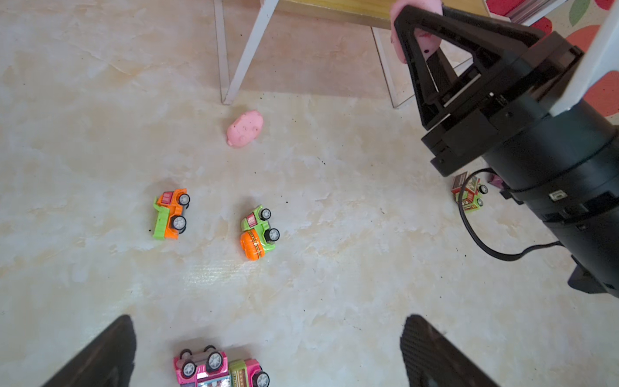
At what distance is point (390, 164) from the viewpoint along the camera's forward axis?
45.8 centimetres

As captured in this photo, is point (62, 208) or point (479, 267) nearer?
point (62, 208)

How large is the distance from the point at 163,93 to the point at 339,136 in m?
0.242

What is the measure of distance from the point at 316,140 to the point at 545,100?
0.271 metres

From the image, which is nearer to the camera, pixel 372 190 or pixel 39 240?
pixel 39 240

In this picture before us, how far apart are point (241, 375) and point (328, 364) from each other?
0.107 meters

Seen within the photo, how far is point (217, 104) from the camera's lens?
0.351m

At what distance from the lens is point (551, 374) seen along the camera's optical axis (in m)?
0.496

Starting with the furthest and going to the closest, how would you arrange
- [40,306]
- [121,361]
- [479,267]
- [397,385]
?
[479,267] > [397,385] > [40,306] > [121,361]

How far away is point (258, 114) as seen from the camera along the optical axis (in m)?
0.340

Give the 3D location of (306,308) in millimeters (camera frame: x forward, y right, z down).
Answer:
(347, -7, 119)

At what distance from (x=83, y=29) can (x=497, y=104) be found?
0.409 m

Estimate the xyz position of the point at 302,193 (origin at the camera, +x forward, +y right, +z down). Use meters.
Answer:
(0.378, -0.012, -0.002)

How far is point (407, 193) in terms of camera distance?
18.05 inches

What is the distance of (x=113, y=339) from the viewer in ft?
0.260

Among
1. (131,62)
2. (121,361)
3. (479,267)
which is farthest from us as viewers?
(479,267)

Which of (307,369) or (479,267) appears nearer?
(307,369)

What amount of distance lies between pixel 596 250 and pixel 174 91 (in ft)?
1.238

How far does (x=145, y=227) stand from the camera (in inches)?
11.21

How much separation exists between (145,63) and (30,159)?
155 mm

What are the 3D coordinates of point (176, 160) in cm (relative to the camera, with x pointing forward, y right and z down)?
(31.3, -15.1, -3.5)

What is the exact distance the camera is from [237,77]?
11.99 inches

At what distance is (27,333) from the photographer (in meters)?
0.227
